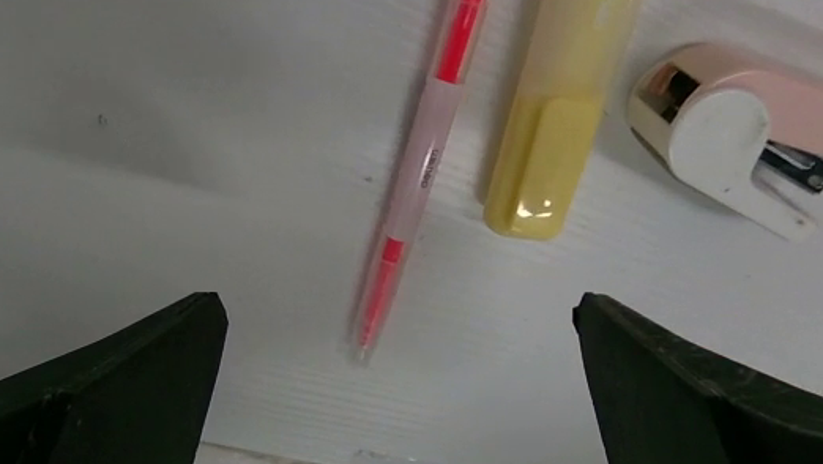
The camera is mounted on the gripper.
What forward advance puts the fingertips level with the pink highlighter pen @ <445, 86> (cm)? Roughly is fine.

5 centimetres

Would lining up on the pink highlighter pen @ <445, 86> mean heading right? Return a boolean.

True

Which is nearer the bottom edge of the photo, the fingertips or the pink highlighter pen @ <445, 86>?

The fingertips

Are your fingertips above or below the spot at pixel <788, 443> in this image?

Above

